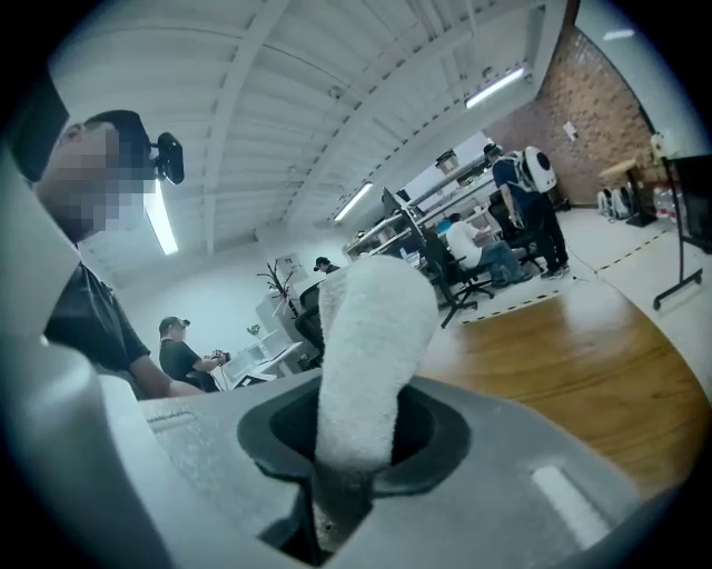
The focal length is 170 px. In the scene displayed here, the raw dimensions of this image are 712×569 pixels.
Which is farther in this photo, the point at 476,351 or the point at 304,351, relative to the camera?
the point at 304,351

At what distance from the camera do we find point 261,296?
106.95 inches

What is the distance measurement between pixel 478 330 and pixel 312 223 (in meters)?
4.179

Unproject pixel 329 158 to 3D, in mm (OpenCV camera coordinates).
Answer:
(-410, -1847, 2059)

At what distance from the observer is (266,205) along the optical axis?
2521 mm

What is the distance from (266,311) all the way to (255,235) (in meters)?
1.693

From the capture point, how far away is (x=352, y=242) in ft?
13.388

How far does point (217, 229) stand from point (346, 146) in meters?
2.436

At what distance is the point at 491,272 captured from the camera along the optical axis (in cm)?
187.1

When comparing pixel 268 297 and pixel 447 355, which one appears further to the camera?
pixel 268 297

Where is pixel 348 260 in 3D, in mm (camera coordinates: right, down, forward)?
(-243, -657, 4238)

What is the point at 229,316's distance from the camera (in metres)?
2.272

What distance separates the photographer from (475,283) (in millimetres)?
2128

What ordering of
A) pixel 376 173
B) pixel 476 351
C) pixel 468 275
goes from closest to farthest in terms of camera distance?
pixel 476 351
pixel 468 275
pixel 376 173

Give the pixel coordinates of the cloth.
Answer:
[363, 356]

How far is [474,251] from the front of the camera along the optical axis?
6.071 ft

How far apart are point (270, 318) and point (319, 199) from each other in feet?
8.257

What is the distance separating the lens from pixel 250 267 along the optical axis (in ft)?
9.092
